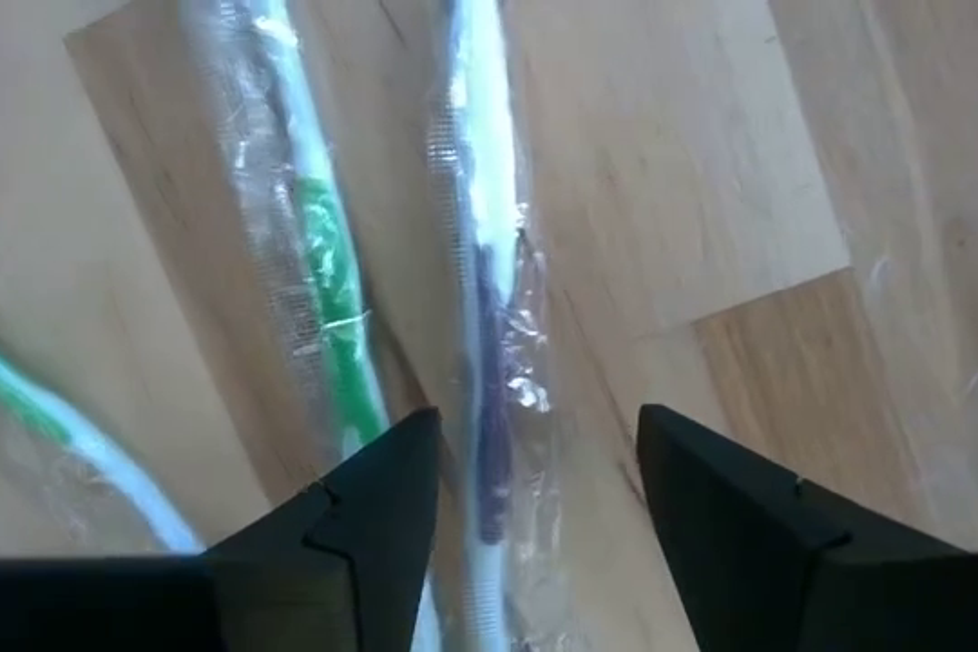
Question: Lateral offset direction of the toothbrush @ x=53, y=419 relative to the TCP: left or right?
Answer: left

